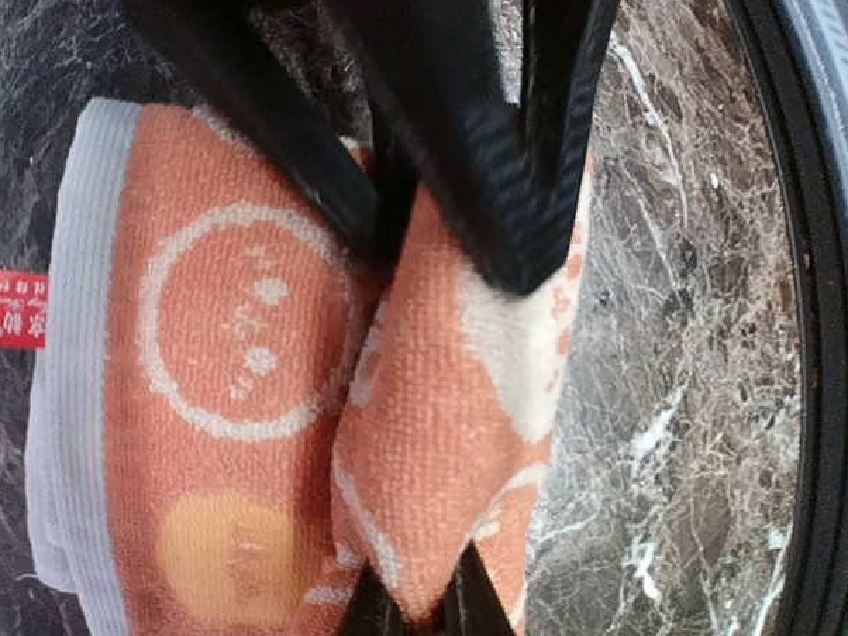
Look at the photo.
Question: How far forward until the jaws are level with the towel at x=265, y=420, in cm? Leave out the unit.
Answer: 1.1

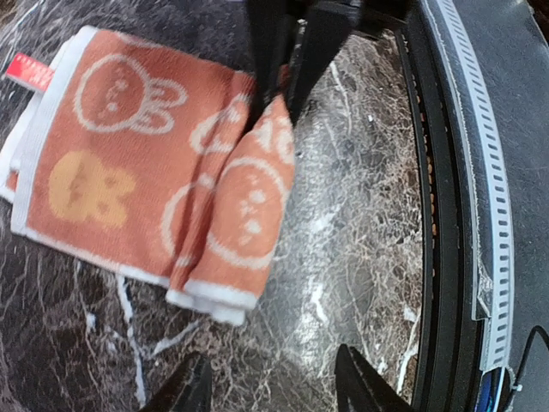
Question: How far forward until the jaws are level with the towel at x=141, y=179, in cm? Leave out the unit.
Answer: 7.7

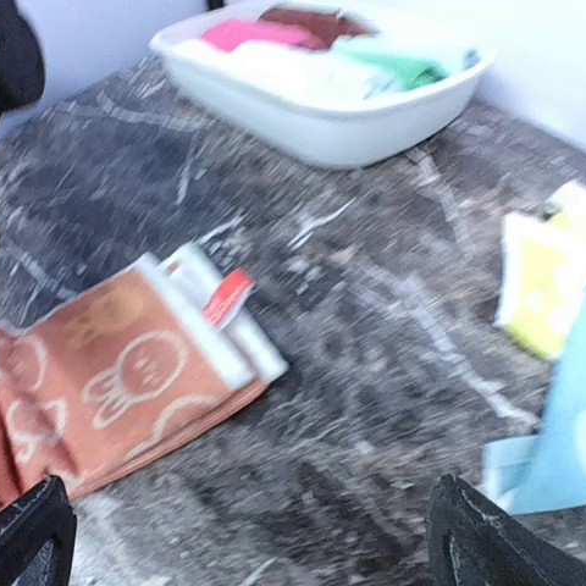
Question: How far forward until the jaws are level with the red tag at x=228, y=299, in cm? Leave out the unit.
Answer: 15.5

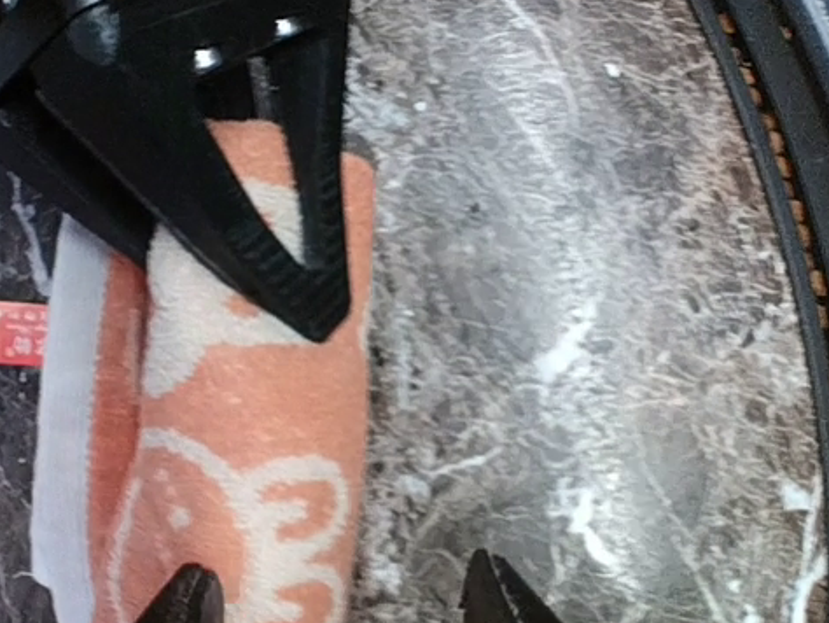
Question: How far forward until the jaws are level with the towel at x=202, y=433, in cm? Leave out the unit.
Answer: 2.0

